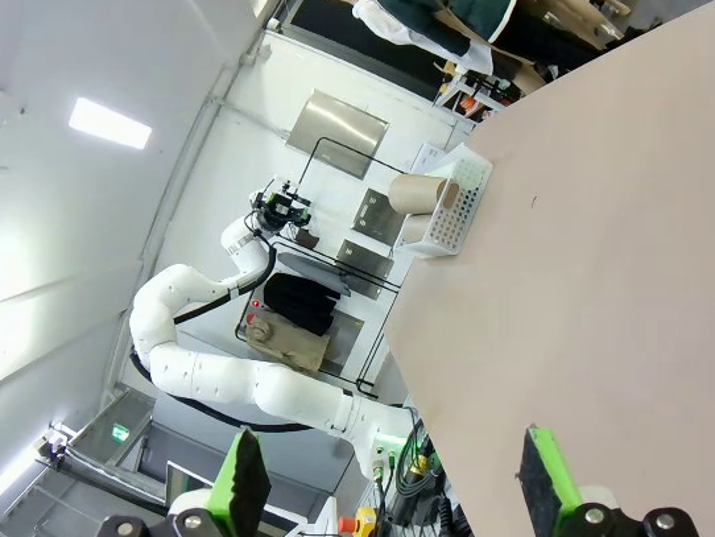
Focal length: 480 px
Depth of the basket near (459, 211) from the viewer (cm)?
It's about 87.0 centimetres away.
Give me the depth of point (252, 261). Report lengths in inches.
Roughly 52.0 inches from the viewpoint.
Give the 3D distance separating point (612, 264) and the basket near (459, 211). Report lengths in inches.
About 19.2 inches, straight-line.
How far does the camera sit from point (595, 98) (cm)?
Maybe 55.3 centimetres.
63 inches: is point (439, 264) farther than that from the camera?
No
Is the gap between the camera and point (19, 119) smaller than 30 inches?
No
